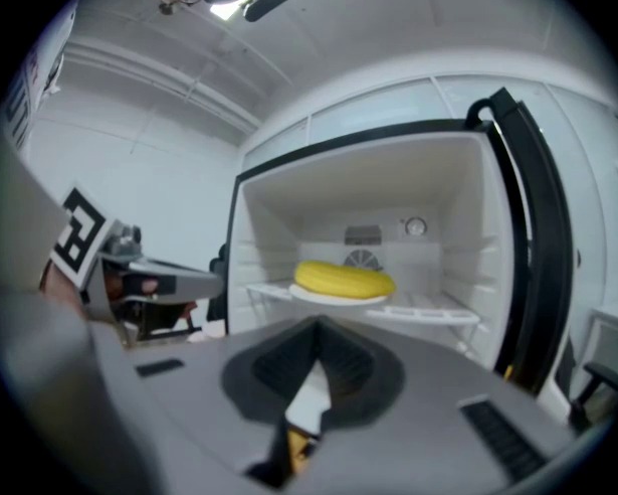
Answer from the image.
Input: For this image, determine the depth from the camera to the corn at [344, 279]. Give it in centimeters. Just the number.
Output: 19
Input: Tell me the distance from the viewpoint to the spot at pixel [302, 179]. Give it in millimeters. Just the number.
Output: 222
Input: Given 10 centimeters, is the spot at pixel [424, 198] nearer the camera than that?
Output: No.
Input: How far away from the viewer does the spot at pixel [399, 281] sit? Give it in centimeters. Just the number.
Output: 28
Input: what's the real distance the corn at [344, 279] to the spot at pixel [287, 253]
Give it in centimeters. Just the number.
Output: 21
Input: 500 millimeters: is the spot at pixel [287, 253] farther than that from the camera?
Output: No.
